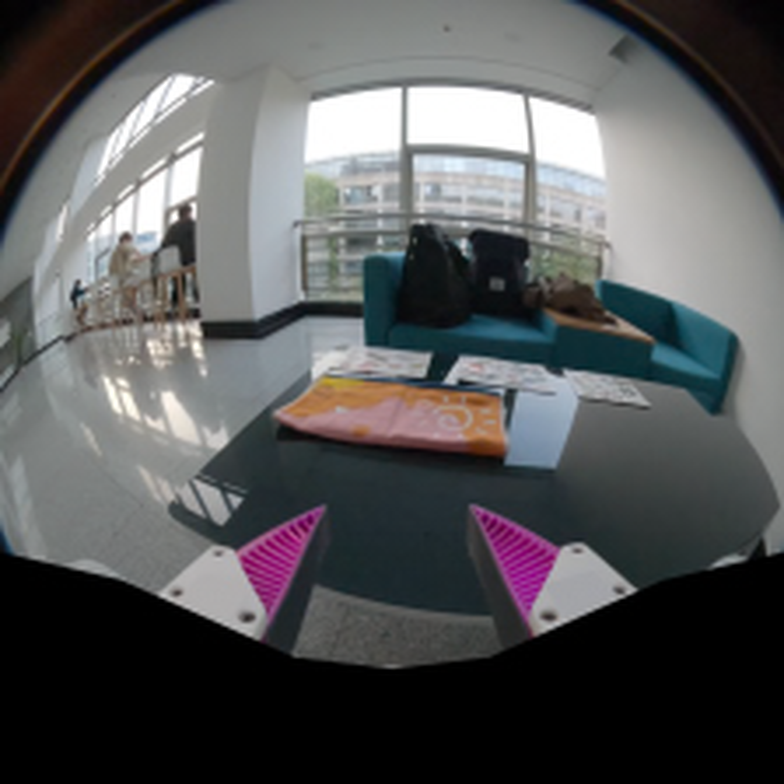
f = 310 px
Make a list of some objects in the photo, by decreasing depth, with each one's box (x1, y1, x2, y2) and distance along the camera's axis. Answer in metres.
1. black backpack: [469, 228, 528, 318], 1.305 m
2. black backpack: [399, 224, 472, 329], 1.002 m
3. brown bag: [539, 273, 616, 322], 0.993 m
4. printed paper sheet: [332, 346, 430, 378], 0.712 m
5. printed paper sheet: [448, 357, 553, 396], 0.666 m
6. printed paper sheet: [564, 371, 651, 406], 0.589 m
7. orange towel: [273, 378, 508, 458], 0.480 m

